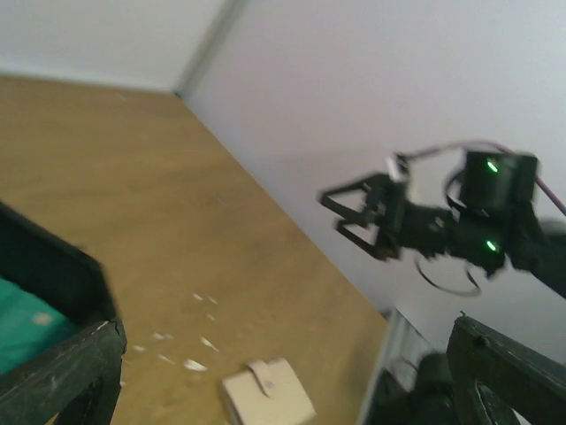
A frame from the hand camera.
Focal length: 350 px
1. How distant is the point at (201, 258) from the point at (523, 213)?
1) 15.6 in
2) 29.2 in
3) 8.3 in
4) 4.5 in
1)
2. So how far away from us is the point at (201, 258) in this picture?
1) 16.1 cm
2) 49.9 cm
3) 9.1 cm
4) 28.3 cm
2)
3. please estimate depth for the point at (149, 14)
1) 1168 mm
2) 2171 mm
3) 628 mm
3)
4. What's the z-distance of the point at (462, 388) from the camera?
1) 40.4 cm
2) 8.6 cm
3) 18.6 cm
2)
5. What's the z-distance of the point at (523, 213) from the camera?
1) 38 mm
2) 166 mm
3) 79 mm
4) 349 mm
4)
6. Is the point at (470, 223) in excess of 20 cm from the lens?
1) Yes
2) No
1)
